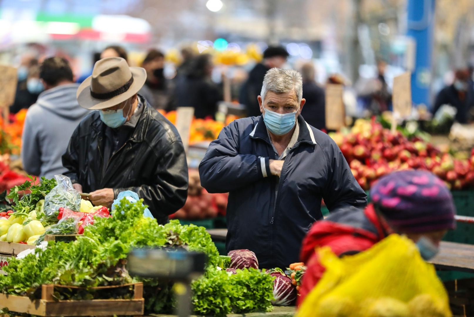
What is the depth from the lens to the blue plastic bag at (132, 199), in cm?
834.4
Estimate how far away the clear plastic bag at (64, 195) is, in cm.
794.5
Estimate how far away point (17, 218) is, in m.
8.156
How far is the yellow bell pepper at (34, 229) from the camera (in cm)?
777.3
